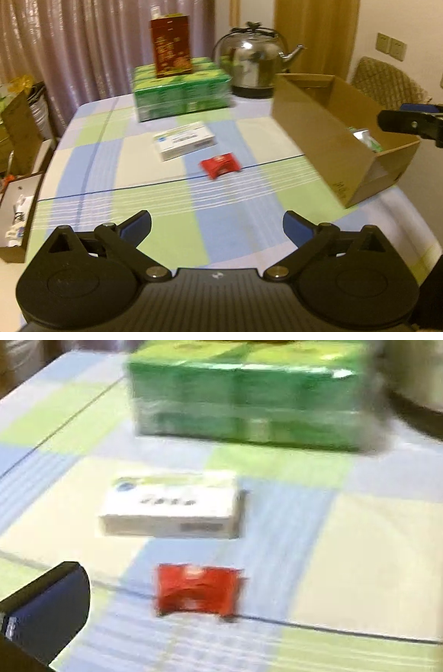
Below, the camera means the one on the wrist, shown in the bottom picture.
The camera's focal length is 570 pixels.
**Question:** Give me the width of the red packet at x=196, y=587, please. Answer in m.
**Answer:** 0.037m

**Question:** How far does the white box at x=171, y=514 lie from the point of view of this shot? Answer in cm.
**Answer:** 48.7cm

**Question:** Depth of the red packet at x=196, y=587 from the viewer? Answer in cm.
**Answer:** 41.4cm

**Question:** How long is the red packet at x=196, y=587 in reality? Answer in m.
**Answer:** 0.064m

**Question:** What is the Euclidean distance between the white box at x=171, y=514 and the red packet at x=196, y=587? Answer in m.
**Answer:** 0.090m

